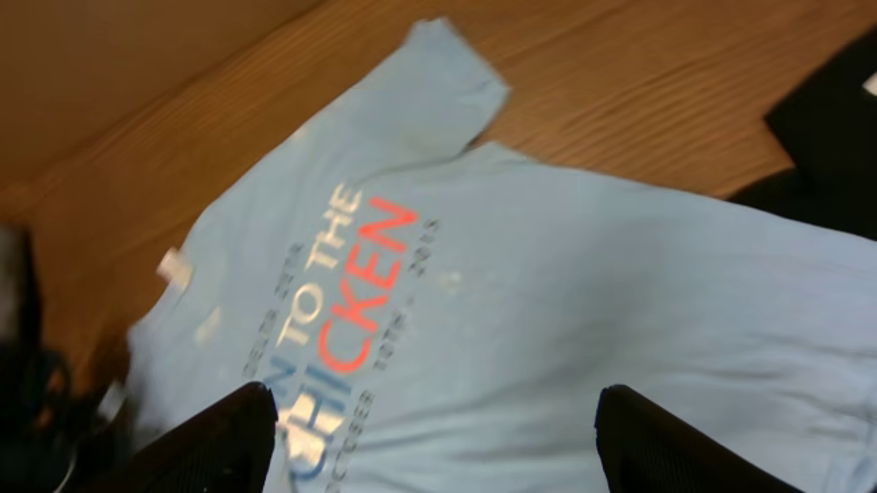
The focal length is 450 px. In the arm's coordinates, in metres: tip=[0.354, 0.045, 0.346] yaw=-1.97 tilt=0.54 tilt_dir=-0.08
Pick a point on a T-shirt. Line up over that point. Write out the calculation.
T-shirt: pixel (440, 285)
Spot straight below the gripper: (501, 309)
Error right in the image ≈ -0.061 m
Error up in the image ≈ 0.023 m
Image right, in the arm's axes = (cos(yaw), sin(yaw)) = (cos(-1.97), sin(-1.97)) = (-0.389, -0.921)
Image up, in the arm's axes = (-sin(yaw), cos(yaw)) = (0.921, -0.389)
Move = error right × image right + error up × image up = -0.061 × (-0.389, -0.921) + 0.023 × (0.921, -0.389) = (0.045, 0.047) m
Target = tip + move = (0.354, 0.045) + (0.045, 0.047) = (0.399, 0.092) m
Distance to move = √(0.045² + 0.047²) = 0.065 m
Lined up before moving (within 0.02 m)? 0.065 ≥ 0.02, so no
